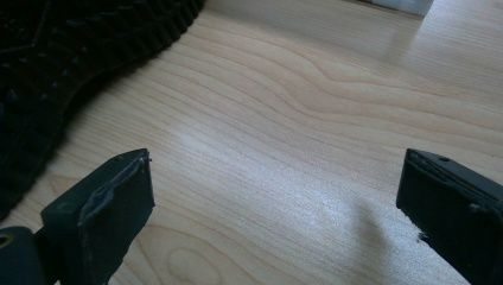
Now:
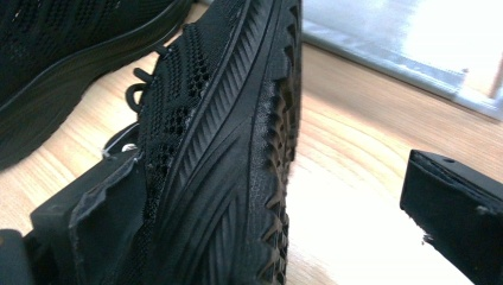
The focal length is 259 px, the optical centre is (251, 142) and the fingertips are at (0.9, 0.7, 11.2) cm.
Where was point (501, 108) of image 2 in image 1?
[420, 0]
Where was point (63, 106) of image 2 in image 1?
out of view
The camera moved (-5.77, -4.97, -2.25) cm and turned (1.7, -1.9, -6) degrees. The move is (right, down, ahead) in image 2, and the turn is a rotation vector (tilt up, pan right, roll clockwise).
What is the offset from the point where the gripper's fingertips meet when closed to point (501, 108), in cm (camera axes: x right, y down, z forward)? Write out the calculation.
Same point in image 1: (420, 0)
Lens distortion: small
Corrected for the turn = (420, 0) rotated by (-1.7, 1.9, 6) degrees = (444, 26)
Disparity in y = 26 − 108 = -82 px
Pixels from centre = 26 − 142 = -116 px
Depth = (focal length × move down − pixels from centre × move ahead) ÷ disparity = (259 × (-4.97) − (-116) × (-2.25)) ÷ (-82) = (-1287.23 − 261) ÷ (-82) = -1548.23 ÷ (-82) = 18.9 cm
Right of the camera ≈ 18.4 cm
Down from the camera ≈ -2.5 cm
Offset = (right, down, depth) − fingertips = (18.4, -2.5, 18.9) − (0.9, 0.7, 11.2) = (17.5, -3.2, 7.7) cm
Between the fingers? no
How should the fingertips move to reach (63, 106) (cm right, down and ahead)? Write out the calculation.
Same point in image 1: out of view, so can't triangulate
Depth ≈ 20.7 cm
Right of the camera ≈ -15.2 cm
Down from the camera ≈ -2.9 cm
Offset = (right, down, depth) − fingertips = (-15.2, -2.9, 20.7) − (0.9, 0.7, 11.2) = (-16.1, -3.6, 9.5) cm
Between the fingers? no
